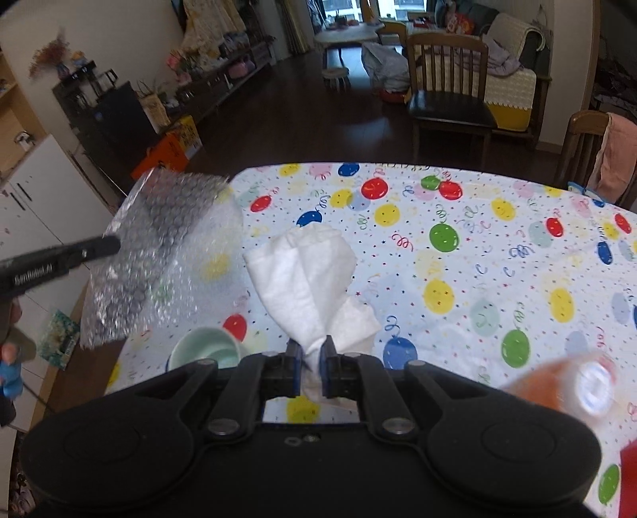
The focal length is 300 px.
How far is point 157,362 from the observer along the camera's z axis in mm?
364

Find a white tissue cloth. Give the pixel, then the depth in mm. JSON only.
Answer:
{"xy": [307, 271], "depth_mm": 156}

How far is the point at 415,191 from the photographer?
17.43 inches

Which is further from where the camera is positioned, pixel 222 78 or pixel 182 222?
pixel 222 78

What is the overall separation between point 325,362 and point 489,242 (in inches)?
13.82

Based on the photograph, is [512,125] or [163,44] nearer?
[512,125]

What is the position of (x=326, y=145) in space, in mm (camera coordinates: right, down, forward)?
(88, -836, 1866)

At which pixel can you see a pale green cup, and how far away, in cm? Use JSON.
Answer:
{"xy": [207, 351], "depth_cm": 31.2}

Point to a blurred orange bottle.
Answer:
(565, 387)

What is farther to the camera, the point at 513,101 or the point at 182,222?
the point at 513,101

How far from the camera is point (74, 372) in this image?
1257mm

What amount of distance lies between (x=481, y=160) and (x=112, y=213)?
7.797 feet

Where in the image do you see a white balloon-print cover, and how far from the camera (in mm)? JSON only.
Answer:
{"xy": [458, 255], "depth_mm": 361}

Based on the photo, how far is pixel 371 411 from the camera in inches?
2.61

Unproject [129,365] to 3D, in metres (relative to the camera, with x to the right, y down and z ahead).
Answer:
(-0.276, 0.143, 0.370)

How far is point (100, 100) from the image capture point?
4.687 feet

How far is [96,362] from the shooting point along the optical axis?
4.155ft

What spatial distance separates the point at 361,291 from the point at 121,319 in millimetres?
271

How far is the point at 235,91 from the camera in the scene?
3.002m

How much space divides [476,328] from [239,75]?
141.80 inches

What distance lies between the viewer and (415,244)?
38.5 centimetres
